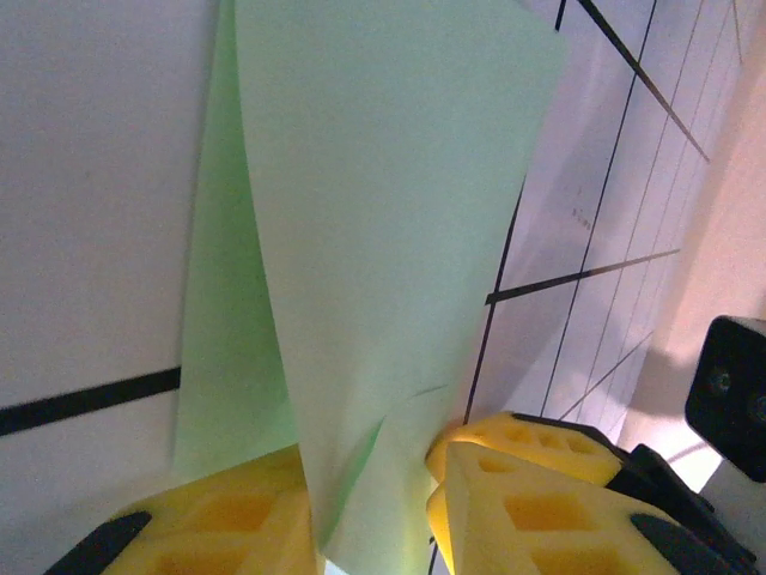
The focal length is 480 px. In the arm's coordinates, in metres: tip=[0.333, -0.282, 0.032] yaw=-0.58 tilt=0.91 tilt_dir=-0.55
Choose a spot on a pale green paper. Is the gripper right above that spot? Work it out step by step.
Pale green paper: pixel (235, 413)
Where the gripper would land: (326, 426)
Offset right in the image ≈ -0.019 m
Offset up in the image ≈ 0.013 m
Image right, in the arm's axes = (cos(yaw), sin(yaw)) = (cos(-0.58), sin(-0.58)) = (0.836, -0.548)
Image up, in the arm's axes = (-sin(yaw), cos(yaw)) = (0.548, 0.836)
Move = offset right × image right + offset up × image up = -0.019 × (0.836, -0.548) + 0.013 × (0.548, 0.836) = (-0.009, 0.021) m
Target = tip + move = (0.333, -0.282) + (-0.009, 0.021) = (0.324, -0.261) m
Length of the move = √((-0.009)² + 0.021²) = 0.023 m
Lined up (within 0.02 m)? 0.023 ≥ 0.02, so no
